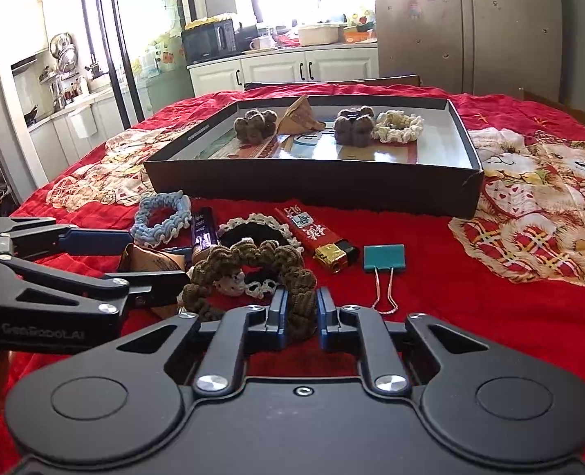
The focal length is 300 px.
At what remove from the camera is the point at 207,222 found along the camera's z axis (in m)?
0.229

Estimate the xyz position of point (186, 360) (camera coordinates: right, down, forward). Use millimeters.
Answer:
(-28, 33, 73)

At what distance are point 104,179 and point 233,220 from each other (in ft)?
0.978

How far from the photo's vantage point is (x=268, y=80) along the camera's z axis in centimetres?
177.0

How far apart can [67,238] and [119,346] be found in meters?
0.137

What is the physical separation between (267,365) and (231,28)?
2074 mm

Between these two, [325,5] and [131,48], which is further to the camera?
[325,5]

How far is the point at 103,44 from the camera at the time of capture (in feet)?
4.229

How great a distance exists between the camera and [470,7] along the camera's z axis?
84.0 cm

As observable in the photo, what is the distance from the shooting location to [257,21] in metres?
1.879

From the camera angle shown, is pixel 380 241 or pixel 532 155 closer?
pixel 380 241

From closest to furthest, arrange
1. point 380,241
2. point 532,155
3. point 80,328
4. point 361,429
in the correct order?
1. point 361,429
2. point 80,328
3. point 380,241
4. point 532,155

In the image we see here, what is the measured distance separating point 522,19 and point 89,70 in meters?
4.098

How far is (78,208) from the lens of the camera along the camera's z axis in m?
0.330

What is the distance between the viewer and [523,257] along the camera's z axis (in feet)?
0.539

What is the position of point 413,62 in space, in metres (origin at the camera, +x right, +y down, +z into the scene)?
(0.533, -0.772, 1.116)

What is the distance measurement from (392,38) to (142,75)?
1632 mm

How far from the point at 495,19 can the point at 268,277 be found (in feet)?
4.744

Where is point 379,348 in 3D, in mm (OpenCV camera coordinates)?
(22, 28, 71)

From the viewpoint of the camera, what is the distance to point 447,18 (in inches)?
36.23

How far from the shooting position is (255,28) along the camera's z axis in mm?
1796

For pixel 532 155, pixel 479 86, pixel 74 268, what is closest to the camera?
pixel 74 268

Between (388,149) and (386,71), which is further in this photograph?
(386,71)
